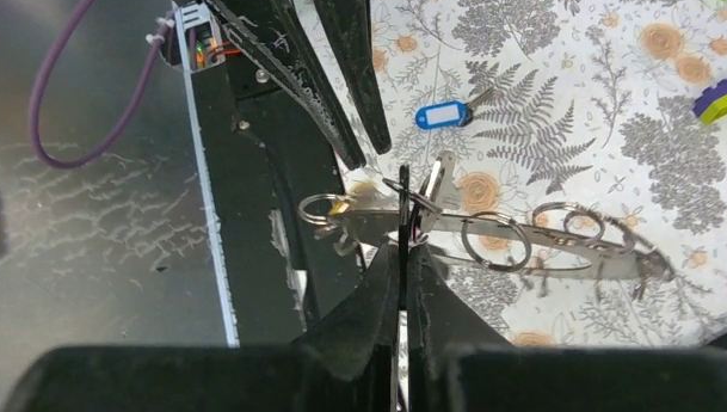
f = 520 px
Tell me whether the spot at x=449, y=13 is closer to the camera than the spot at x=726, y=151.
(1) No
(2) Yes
(1)
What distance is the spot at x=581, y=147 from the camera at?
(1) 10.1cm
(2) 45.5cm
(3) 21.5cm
(2)
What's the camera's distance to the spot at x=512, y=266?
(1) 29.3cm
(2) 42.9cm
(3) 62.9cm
(2)
